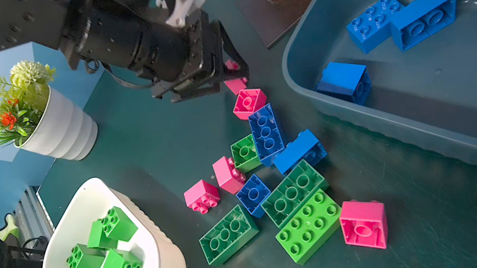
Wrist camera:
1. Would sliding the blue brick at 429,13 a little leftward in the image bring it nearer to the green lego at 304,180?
Yes.
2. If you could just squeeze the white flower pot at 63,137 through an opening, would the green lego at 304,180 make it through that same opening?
Yes.
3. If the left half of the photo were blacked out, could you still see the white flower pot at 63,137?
No.
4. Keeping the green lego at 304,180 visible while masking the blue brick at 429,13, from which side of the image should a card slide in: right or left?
Right.
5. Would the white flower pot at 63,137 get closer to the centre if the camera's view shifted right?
No.
